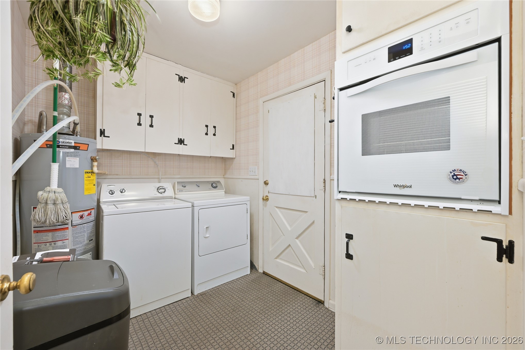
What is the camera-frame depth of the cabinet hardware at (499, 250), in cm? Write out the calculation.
Edge pixels: (481, 238), (514, 243)
True span parallel to the image plane ≈ 11.4 cm
Span in pixels = √((514 - 481)² + (243 - 238)²) = 33 px
Focal length ≈ 200 px
Distance = focal length · true span / span in pixels = 200 · 11.4 / 33 = 69.1 cm
